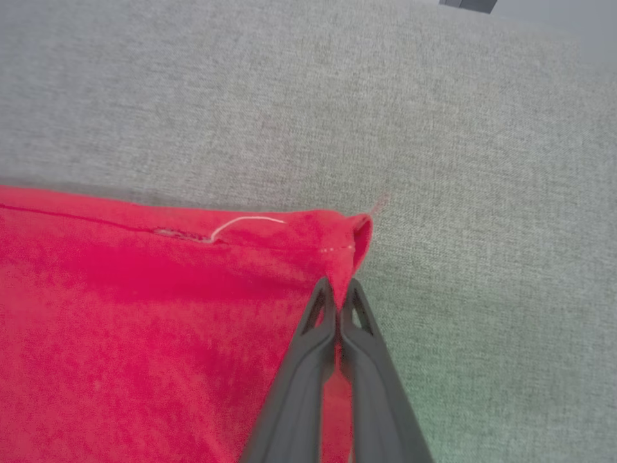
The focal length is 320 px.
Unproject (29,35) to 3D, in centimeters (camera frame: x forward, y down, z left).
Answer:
(17.1, -10.5, 14.9)

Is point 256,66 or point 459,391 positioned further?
point 256,66

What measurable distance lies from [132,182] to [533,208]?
196 millimetres

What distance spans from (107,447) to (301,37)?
0.207m

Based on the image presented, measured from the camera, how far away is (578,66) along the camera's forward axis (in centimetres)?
18.0

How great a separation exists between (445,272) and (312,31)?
5.99 inches

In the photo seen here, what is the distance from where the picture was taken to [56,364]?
4.48 inches

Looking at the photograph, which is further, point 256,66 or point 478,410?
point 256,66

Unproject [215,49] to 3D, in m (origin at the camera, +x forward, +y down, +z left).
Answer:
(0.172, -0.098, 0.050)

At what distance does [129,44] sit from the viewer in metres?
0.171

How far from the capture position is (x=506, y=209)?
6.05 inches

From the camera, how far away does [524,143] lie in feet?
0.544

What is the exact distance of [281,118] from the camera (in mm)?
160

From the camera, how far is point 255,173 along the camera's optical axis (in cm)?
15.1

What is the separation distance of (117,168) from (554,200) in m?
0.218

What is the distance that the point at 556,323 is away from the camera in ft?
0.458

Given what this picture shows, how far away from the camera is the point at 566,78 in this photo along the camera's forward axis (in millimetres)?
181

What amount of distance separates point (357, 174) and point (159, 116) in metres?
0.100

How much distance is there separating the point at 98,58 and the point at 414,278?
194 millimetres

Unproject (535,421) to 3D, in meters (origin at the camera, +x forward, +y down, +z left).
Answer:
(0.128, 0.083, -0.099)

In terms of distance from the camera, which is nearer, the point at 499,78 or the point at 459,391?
the point at 459,391
